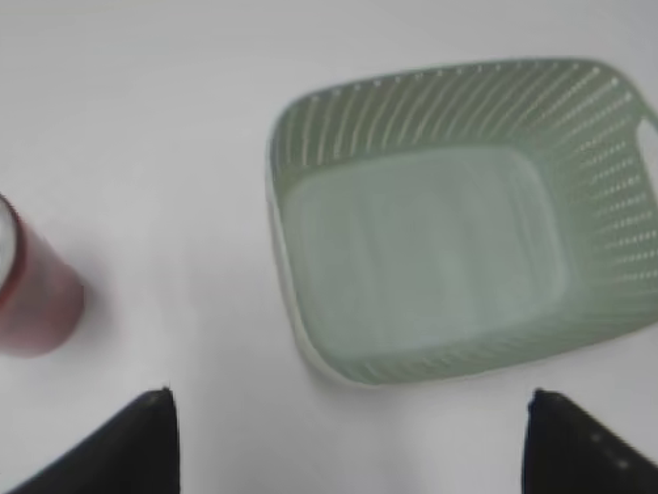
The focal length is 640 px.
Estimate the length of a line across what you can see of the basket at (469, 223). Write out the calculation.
Physical size ≈ 15.7 cm
Edges: (462, 65), (505, 366)
Apparent size = √((505 - 462)² + (366 - 65)²) = 304 px
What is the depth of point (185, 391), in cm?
33.0
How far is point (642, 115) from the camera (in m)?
0.339
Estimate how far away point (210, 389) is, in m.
0.332
